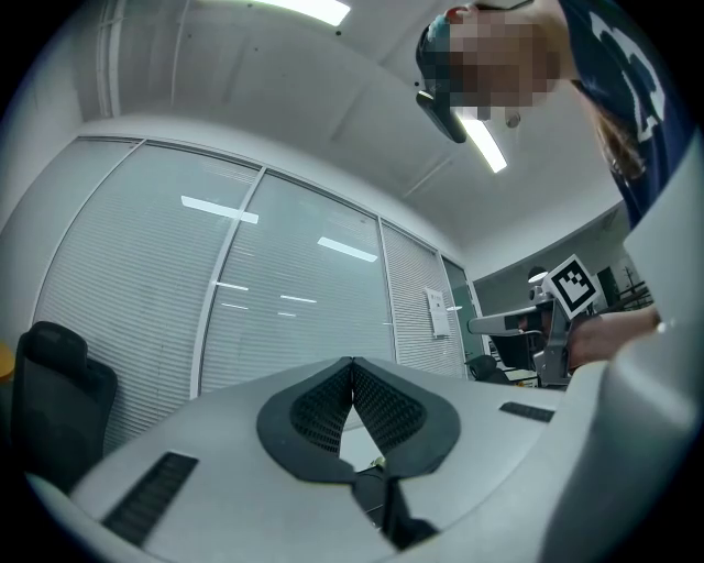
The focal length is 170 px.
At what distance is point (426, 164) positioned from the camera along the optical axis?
6.892ft

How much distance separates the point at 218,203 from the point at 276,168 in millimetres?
540

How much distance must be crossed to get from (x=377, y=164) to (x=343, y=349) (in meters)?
2.46

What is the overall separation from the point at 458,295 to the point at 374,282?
1511mm

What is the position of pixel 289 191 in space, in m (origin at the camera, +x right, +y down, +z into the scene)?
(-0.448, -0.642, 1.083)

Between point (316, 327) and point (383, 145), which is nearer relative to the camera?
point (316, 327)

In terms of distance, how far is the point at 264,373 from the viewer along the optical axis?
625mm

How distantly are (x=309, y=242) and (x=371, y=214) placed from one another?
0.76m

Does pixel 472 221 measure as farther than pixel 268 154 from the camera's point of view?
Yes

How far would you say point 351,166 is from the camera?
1.73m

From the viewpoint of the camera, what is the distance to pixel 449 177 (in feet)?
7.26

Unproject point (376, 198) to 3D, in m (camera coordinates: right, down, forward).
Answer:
(0.277, -0.901, 1.712)

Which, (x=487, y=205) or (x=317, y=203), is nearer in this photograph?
(x=317, y=203)

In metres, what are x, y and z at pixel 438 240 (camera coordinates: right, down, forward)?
(1.269, -0.584, 2.238)

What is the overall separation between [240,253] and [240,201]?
36.2 cm

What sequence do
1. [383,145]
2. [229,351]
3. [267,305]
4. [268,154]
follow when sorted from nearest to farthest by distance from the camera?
1. [229,351]
2. [267,305]
3. [268,154]
4. [383,145]

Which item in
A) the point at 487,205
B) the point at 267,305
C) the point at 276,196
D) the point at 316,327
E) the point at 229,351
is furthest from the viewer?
the point at 487,205

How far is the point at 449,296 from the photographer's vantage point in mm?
1782

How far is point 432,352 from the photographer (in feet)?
4.12

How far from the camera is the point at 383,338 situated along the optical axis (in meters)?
1.04

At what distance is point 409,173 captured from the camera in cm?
223.9

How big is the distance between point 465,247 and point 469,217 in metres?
0.63

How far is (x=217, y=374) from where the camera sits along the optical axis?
1.697ft
